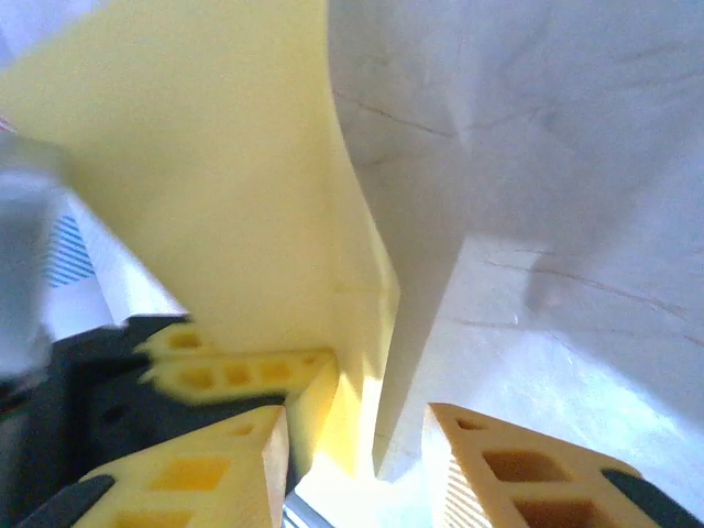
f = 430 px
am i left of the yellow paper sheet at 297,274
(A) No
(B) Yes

A

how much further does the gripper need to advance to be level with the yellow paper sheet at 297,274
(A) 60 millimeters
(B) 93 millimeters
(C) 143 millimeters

A

